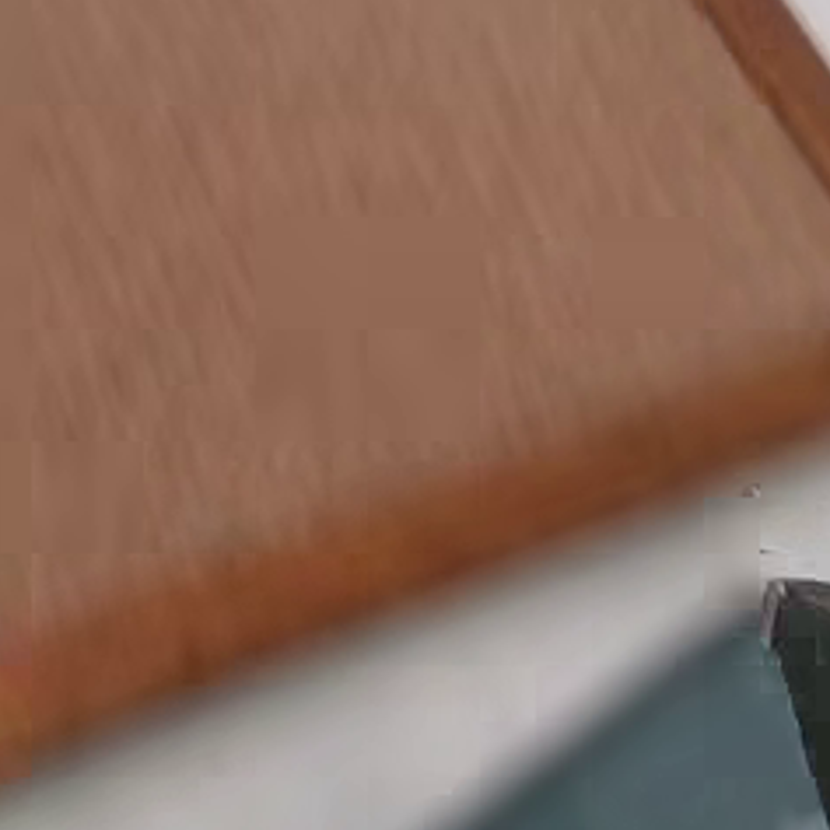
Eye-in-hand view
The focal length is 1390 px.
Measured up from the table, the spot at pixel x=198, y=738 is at 0.0 centimetres.
